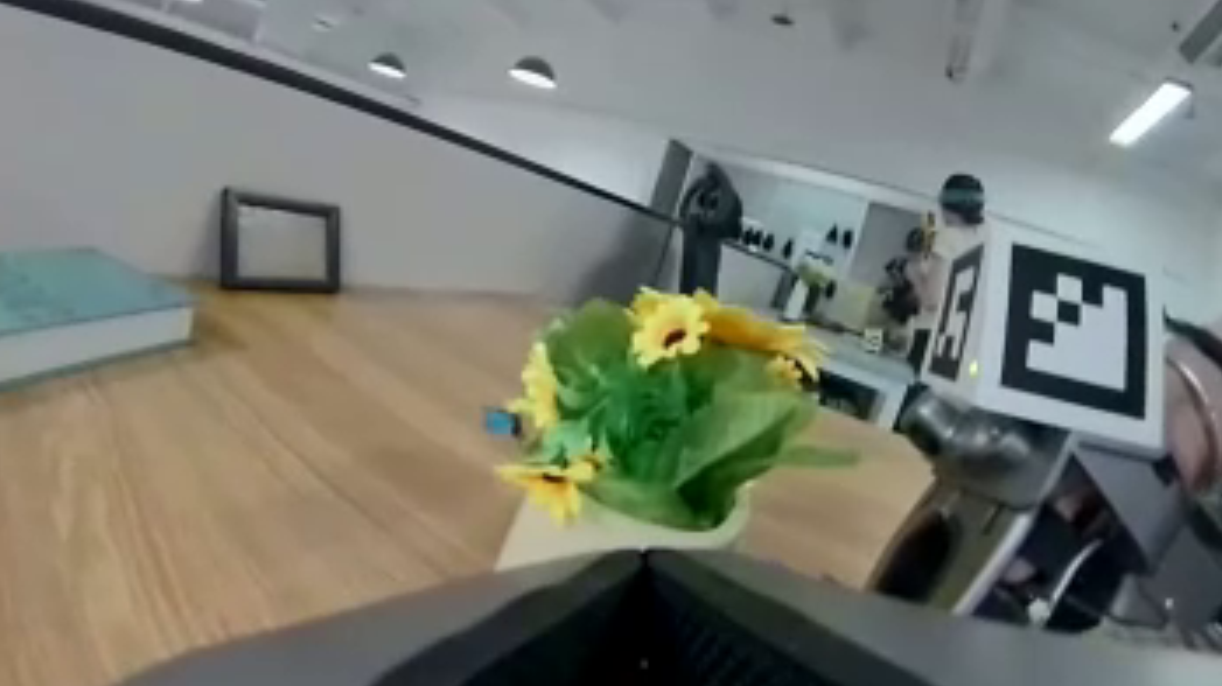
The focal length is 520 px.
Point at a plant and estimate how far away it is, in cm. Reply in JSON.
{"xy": [653, 411], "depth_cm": 20.5}
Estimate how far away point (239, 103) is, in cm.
48.1
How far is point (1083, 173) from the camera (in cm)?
410.3
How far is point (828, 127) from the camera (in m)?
5.257
